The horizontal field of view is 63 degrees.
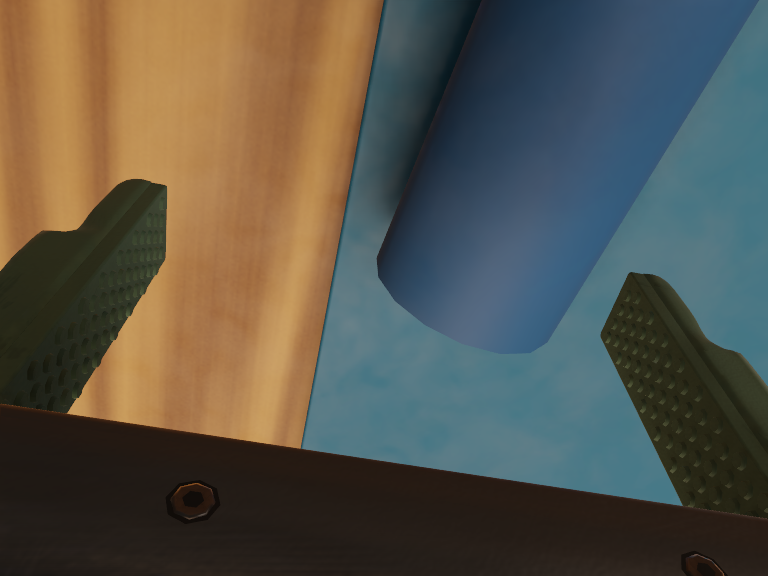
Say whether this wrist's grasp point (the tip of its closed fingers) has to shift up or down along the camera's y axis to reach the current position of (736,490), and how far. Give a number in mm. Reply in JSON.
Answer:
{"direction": "down", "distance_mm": 39}

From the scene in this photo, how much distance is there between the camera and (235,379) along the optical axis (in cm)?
35.4

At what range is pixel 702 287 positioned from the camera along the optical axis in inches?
12.26

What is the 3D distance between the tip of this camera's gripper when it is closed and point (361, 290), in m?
0.162

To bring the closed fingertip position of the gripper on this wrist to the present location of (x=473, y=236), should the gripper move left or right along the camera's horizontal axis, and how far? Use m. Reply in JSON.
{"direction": "right", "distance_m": 0.027}

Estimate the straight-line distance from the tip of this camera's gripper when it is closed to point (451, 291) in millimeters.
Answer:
76

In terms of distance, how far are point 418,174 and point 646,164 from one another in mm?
78

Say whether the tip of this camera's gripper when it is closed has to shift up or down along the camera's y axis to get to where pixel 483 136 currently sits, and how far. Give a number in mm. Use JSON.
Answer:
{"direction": "up", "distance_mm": 43}

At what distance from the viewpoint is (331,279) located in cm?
32.0

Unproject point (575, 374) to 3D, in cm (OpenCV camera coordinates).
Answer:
(10.4, 4.7, 34.0)

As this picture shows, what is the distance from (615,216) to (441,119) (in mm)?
69

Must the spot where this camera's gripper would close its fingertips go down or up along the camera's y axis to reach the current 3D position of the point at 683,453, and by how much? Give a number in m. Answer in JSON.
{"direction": "down", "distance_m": 0.037}

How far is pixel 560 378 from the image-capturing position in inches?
13.46

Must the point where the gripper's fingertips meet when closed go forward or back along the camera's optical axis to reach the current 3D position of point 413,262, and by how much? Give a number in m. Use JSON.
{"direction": "forward", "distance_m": 0.079}

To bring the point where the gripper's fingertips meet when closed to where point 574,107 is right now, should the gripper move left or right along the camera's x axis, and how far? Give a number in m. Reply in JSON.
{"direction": "right", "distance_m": 0.054}

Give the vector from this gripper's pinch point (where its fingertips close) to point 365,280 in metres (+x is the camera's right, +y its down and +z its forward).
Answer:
(-0.013, 0.002, 0.158)

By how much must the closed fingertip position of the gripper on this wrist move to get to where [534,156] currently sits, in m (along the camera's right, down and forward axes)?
(0.044, -0.036, 0.045)

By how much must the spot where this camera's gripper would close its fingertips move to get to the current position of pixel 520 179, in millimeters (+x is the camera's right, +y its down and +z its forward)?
(40, -29, 49)

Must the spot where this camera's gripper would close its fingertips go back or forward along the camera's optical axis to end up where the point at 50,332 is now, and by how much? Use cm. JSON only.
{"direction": "back", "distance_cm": 5.9}

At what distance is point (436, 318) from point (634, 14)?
116 millimetres
